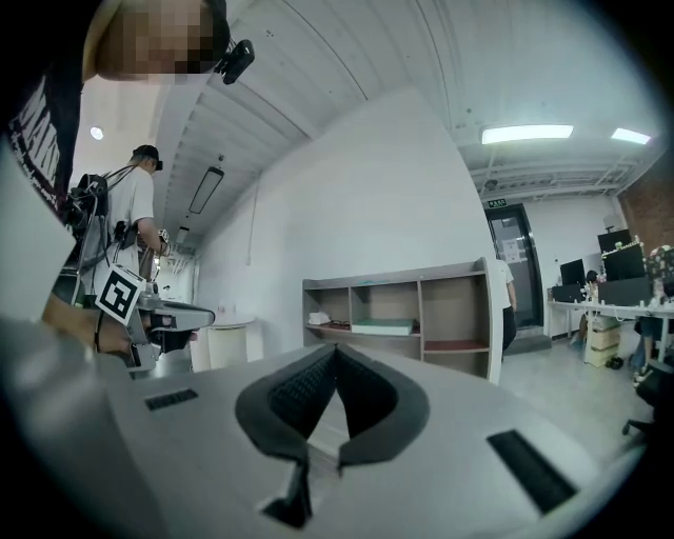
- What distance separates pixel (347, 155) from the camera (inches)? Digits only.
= 40.2
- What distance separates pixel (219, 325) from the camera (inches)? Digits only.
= 35.0
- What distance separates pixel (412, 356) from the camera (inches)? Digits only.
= 25.4
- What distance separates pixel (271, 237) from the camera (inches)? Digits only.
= 55.4
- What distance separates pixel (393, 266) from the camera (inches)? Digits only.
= 29.9
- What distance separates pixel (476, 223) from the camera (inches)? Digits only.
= 21.9
